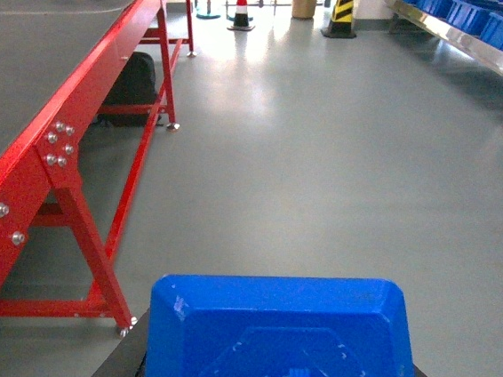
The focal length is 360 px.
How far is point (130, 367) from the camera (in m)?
0.07
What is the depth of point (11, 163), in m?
0.54
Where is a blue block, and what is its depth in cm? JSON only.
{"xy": [249, 351], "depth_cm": 6.1}
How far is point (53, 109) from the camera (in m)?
0.67
